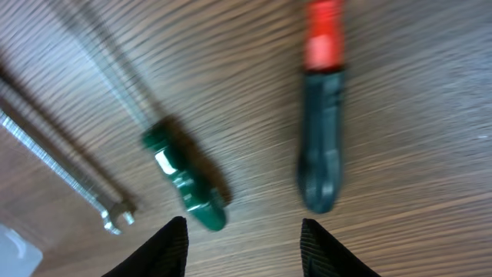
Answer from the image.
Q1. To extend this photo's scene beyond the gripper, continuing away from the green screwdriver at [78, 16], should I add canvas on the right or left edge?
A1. Right

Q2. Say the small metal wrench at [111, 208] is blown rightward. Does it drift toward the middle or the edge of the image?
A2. The middle

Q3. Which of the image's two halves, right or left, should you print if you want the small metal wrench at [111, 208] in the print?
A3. Left

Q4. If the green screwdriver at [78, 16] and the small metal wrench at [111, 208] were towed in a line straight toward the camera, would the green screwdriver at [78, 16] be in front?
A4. Yes

